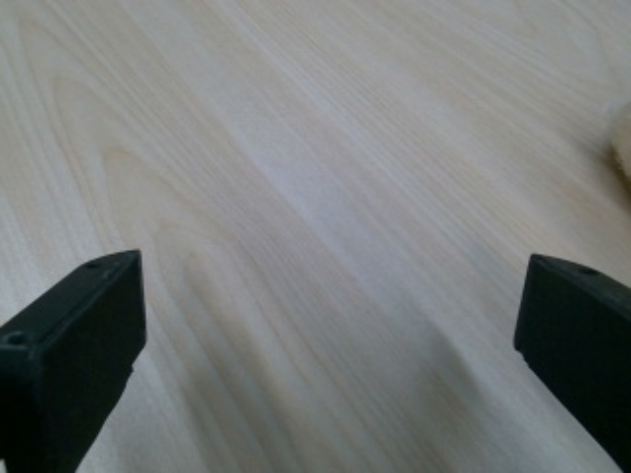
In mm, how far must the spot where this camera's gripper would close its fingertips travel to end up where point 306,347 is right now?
22

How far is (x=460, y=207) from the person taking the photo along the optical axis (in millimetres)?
139

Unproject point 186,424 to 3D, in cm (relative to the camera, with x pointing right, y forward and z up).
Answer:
(-3.3, 10.6, -4.8)

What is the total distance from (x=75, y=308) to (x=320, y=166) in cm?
9.4

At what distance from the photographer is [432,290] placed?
0.412 ft

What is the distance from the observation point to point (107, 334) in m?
0.07

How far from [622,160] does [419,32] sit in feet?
0.29

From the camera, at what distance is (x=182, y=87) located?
15.5 centimetres

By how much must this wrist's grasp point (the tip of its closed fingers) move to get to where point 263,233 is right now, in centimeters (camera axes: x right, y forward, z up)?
(-1.7, 1.8, 0.9)

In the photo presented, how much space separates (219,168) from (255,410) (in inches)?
3.00

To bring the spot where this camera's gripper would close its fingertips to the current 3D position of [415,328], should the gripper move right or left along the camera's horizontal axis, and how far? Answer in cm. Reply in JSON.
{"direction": "right", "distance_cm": 2.6}

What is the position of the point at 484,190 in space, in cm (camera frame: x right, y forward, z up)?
(5.4, 14.2, 1.5)

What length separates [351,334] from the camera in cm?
11.9

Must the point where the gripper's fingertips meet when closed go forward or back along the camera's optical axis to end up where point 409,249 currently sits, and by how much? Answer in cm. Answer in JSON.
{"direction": "forward", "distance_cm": 1.9}

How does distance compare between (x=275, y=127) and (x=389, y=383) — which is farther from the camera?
(x=275, y=127)

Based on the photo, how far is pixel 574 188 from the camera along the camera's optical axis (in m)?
0.14

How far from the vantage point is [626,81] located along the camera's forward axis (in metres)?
0.17

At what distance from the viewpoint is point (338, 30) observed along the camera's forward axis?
17.3 cm

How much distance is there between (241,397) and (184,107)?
10.1 cm

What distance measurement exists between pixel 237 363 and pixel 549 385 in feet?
0.23

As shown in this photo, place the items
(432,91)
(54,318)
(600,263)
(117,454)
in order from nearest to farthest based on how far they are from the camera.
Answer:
(54,318) < (117,454) < (600,263) < (432,91)

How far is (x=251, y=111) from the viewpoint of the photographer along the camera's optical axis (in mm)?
152

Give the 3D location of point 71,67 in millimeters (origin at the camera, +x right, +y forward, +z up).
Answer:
(-93, 157, 65)

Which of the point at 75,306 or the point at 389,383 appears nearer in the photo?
the point at 75,306

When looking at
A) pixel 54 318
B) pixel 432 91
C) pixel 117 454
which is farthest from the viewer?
pixel 432 91

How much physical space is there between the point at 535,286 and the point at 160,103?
13.2cm
